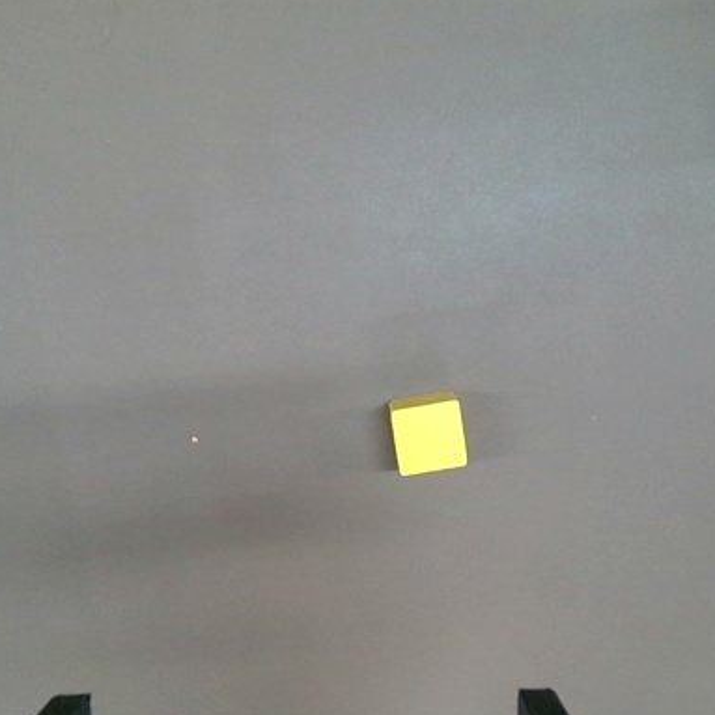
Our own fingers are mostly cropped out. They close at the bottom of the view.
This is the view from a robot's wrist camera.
How does the arm need to move the fingertips, in the gripper frame, to reach the yellow block? Roughly is fine.
Travel 7 centimeters right, 3 centimeters up and 36 centimeters forward.

